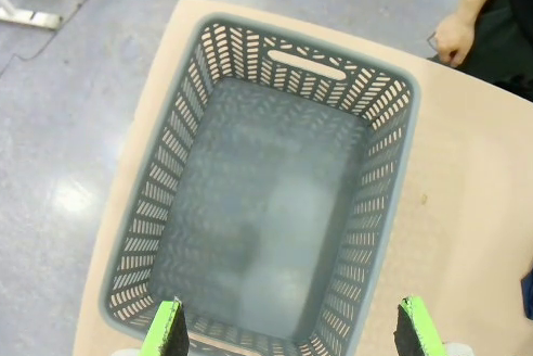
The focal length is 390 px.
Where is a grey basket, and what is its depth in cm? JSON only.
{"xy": [262, 203], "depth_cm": 45.2}
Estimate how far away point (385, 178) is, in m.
0.376
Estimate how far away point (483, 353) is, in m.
0.442
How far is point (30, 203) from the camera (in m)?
1.271
